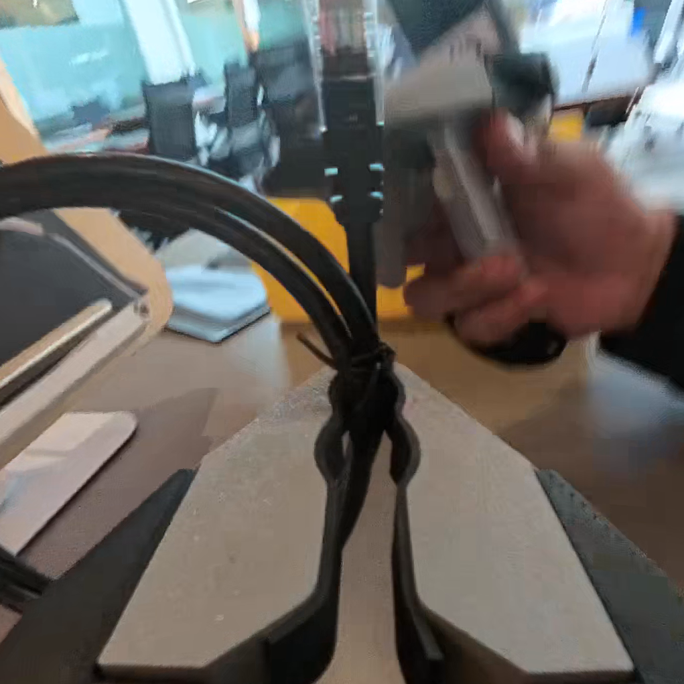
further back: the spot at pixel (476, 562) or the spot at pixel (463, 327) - The spot at pixel (463, 327)
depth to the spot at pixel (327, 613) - 7 centimeters
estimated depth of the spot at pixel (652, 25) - 445 centimeters
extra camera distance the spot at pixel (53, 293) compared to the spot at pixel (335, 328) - 22 centimeters
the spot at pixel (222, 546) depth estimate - 8 centimeters
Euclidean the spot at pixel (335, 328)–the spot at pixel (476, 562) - 6 centimeters
